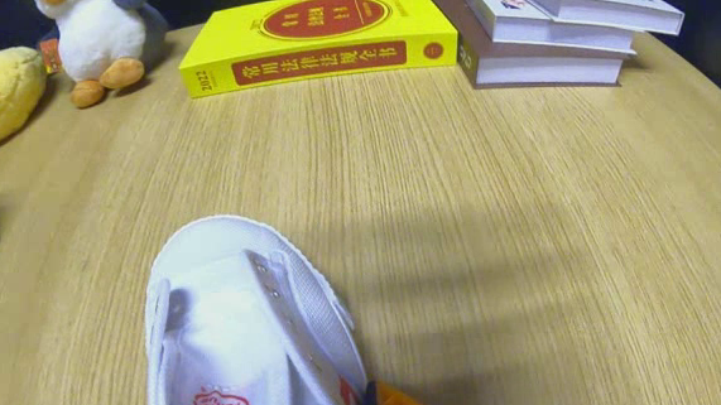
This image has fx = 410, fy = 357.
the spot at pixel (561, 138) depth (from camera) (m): 0.285
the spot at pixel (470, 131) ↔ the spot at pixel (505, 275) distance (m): 0.137
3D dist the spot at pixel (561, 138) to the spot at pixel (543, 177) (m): 0.054
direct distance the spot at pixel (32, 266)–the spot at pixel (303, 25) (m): 0.359
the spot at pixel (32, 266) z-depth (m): 0.248
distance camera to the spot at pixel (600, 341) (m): 0.175
